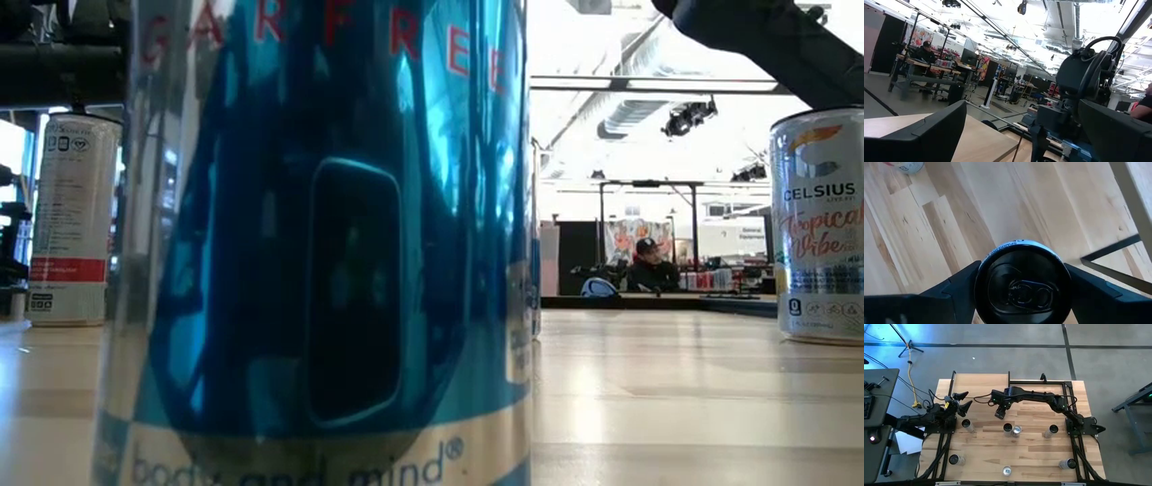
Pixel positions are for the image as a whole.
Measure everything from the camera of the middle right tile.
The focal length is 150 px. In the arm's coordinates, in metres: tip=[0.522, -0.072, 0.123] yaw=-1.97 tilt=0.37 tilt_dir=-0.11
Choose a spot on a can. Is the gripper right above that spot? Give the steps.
Can: pixel (1022, 281)
Spot straight below the gripper: (1024, 267)
Offset right in the picture: about -0.001 m
Offset up in the picture: about -0.002 m
Picture right, in the arm's axes = (cos(yaw), sin(yaw)) = (cos(-1.97), sin(-1.97)) = (-0.389, -0.921)
Picture up, in the arm's axes = (-sin(yaw), cos(yaw)) = (0.921, -0.389)
Move = offset right * picture right + offset up * picture up = -0.001 * (-0.389, -0.921) + (-0.002) * (0.921, -0.389) = (-0.001, 0.002) m
Target = tip + move = (0.522, -0.072) + (-0.001, 0.002) = (0.521, -0.070) m
Length of the move = sqrt((-0.001)^2 + 0.002^2) = 0.002 m
Lined up (within 0.02 m)? 0.002 < 0.02, so yes
